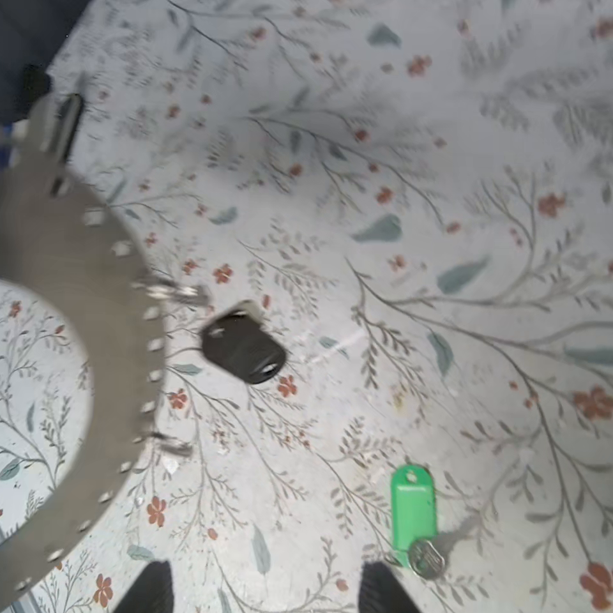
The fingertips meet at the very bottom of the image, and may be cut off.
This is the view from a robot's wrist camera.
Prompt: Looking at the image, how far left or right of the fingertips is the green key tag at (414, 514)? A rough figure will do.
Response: 8 cm to the right

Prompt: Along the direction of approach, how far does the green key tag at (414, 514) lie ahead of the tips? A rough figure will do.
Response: 10 cm

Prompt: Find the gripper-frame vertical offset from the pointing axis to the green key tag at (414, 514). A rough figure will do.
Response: 9 cm down

